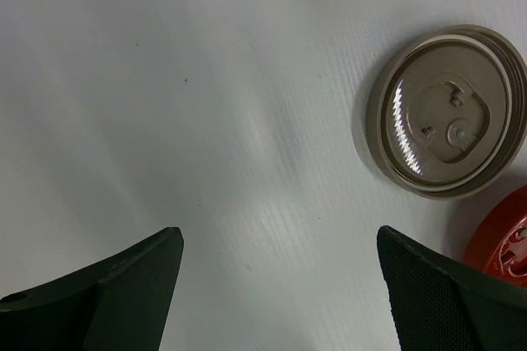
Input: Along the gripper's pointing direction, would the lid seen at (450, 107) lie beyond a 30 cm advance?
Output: No
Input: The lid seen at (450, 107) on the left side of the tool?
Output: No
